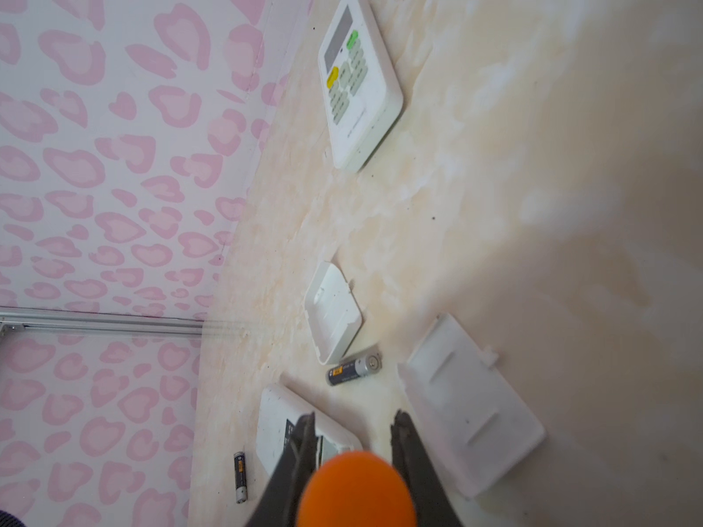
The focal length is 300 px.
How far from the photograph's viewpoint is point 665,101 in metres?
0.072

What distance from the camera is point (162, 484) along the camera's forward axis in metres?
0.609

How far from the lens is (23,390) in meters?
0.589

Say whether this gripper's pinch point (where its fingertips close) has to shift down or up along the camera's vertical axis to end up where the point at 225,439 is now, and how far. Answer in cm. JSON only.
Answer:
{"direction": "down", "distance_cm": 16.7}

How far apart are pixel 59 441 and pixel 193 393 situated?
0.240 metres

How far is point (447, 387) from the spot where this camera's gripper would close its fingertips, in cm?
4.0

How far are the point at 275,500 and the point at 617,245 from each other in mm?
99

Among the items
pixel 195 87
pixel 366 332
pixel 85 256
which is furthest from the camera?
pixel 85 256

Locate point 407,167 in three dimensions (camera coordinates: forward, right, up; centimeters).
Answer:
(15.2, 2.9, 4.6)

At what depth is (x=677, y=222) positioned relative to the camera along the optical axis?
0.222ft

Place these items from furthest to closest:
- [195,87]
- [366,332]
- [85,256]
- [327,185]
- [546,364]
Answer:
[85,256] > [195,87] > [327,185] > [366,332] > [546,364]

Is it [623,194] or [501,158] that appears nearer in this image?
[623,194]

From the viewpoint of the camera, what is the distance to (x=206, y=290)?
2.379 ft

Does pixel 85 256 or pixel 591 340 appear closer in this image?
pixel 591 340

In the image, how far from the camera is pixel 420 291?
13.2 cm

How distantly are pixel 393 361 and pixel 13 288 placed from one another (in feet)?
2.750

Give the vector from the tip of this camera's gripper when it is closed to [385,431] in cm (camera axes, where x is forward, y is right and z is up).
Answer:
(4.2, 1.7, -2.2)

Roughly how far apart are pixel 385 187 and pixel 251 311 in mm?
274

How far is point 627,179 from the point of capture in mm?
76

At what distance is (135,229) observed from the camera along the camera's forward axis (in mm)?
559

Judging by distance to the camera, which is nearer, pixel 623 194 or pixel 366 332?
pixel 623 194

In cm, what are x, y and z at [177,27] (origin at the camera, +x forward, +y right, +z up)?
(36.1, -21.4, 27.1)

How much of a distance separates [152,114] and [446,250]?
19.14 inches

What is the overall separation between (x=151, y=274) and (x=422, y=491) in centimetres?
74.6

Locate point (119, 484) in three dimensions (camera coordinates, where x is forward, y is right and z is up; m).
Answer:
(0.580, -0.460, -0.409)

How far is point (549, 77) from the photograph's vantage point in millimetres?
97

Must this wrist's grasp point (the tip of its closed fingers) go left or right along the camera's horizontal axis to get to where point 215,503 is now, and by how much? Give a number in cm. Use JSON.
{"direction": "left", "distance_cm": 17.9}
